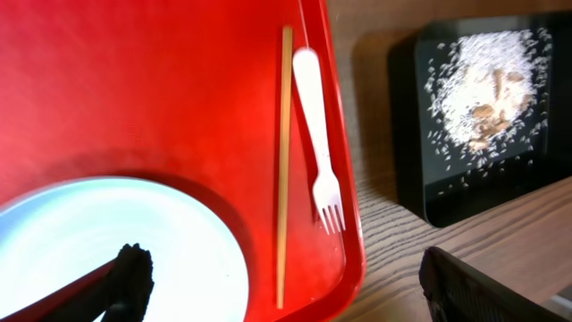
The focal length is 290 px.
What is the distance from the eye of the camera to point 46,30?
0.578 ft

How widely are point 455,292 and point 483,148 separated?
31.7 centimetres

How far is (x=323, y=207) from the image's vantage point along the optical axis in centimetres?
26.0

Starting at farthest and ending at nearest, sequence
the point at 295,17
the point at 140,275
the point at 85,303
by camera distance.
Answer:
1. the point at 295,17
2. the point at 140,275
3. the point at 85,303

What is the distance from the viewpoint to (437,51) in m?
0.289

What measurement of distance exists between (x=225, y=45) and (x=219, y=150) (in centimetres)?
7.9

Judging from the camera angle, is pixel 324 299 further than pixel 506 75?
No

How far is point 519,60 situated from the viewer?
12.97 inches

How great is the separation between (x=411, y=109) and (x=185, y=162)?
0.634 feet

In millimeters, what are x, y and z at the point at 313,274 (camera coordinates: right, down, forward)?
(25, 106, 273)

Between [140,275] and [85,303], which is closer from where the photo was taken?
[85,303]

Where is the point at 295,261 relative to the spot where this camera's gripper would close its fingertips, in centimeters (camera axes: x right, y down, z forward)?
(0.9, 5.8, 16.9)

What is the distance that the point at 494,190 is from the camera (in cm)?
32.8

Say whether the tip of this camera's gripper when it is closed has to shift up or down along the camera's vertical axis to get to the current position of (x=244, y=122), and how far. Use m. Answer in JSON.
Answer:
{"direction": "up", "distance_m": 0.065}

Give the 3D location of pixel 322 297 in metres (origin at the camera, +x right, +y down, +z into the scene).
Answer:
(0.034, 0.132, 0.280)

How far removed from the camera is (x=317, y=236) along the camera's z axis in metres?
0.269

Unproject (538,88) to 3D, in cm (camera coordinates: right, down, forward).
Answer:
(30.3, -8.8, 34.6)

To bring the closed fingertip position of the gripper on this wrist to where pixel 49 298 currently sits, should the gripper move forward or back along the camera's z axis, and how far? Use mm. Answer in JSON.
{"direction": "back", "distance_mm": 32}

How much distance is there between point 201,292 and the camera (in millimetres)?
234

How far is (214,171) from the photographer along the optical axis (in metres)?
0.226

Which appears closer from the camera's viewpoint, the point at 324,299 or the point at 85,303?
the point at 85,303

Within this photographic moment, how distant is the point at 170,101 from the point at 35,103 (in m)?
0.079

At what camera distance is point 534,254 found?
40.9cm

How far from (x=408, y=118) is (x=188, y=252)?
0.217 m

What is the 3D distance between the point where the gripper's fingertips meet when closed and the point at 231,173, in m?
0.145

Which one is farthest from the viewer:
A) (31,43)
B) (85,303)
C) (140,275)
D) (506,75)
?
(506,75)
